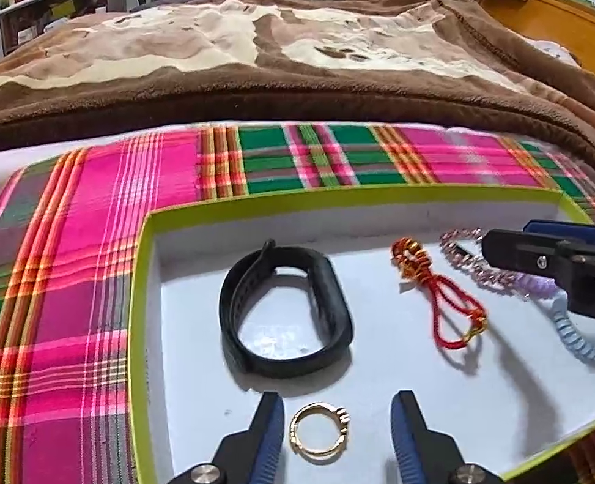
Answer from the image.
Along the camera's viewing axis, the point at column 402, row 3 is one hundred forty-eight centimetres out.
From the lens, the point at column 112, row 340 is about sixteen centimetres away.
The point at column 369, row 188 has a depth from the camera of twenty centimetres.
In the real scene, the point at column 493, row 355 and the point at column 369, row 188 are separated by eleven centimetres, point to point.
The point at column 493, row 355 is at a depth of sixteen centimetres.
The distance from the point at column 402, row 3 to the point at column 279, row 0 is fifty-seven centimetres.
